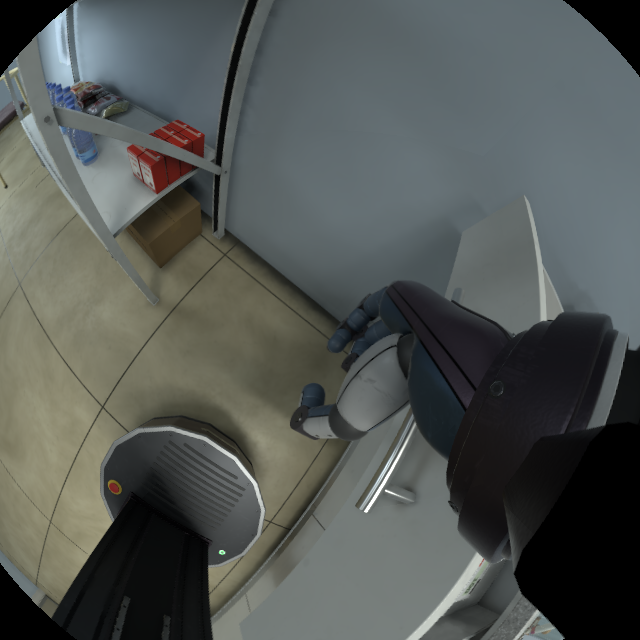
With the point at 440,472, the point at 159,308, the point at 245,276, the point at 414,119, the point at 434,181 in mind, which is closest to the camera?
the point at 440,472

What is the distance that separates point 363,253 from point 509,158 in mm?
457

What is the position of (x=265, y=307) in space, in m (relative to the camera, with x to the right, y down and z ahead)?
(-0.217, -0.050, 0.948)

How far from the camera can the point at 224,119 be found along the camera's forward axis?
1.423 feet

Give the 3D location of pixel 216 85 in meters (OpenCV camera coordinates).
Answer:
(-0.271, -0.614, 0.378)

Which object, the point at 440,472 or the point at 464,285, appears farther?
the point at 464,285

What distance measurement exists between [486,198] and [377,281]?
0.418 metres

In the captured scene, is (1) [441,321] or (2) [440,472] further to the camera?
(2) [440,472]

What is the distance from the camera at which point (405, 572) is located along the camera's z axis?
0.282ft

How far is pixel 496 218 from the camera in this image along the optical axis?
0.281 m

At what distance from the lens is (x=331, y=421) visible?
9.1 cm

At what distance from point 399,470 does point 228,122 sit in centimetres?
71.1

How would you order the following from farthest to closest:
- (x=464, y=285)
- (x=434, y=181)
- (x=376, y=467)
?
1. (x=434, y=181)
2. (x=464, y=285)
3. (x=376, y=467)

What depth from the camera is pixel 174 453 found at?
499mm

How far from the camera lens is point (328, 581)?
0.113 meters

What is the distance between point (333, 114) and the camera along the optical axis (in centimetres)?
36.4

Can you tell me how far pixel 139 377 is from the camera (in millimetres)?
699

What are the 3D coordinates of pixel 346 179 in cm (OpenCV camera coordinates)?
(6.1, -32.2, 48.9)

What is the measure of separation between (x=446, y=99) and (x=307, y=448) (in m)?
1.109

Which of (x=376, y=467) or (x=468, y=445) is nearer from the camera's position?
(x=468, y=445)

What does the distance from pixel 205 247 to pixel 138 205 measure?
1.525 feet

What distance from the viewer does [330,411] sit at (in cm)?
9.6

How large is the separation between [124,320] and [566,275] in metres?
1.334
